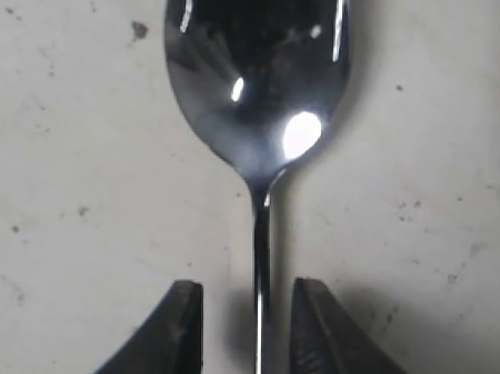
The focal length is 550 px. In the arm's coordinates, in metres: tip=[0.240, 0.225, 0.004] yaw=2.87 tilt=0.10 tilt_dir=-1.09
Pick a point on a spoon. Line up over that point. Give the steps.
Spoon: at (258, 58)
Spot straight below the gripper: (251, 293)
Offset right in the picture ≈ 0.001 m
Offset up in the picture ≈ 0.055 m
Picture right, in the arm's axes = (cos(yaw), sin(yaw)) = (cos(2.87), sin(2.87)) = (-0.963, 0.268)
Picture up, in the arm's axes = (-sin(yaw), cos(yaw)) = (-0.268, -0.963)
Move = offset right * picture right + offset up * picture up = 0.001 * (-0.963, 0.268) + 0.055 * (-0.268, -0.963) = (-0.016, -0.053) m
Goal = tip + move = (0.240, 0.225) + (-0.016, -0.053) = (0.224, 0.172) m
Length of the move = sqrt((-0.016)^2 + (-0.053)^2) = 0.055 m
Lined up before moving (within 0.02 m)? 0.055 >= 0.02, so no
